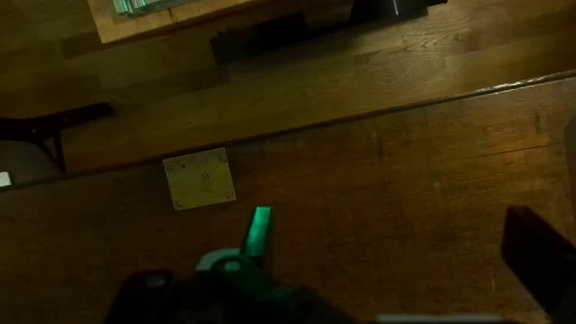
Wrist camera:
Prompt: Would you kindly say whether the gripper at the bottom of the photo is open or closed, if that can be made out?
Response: Too dark to tell.

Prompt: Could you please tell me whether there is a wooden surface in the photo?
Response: Yes, there is.

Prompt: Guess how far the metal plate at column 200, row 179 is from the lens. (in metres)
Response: Around 0.530 meters.

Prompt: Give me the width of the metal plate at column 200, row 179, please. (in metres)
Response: Around 0.079 meters.

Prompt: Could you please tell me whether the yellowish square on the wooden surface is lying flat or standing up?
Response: The yellowish square is lying flat on the wooden surface.

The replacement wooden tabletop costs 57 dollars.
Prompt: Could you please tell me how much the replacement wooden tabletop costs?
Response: The replacement wooden tabletop costs 57 dollars.

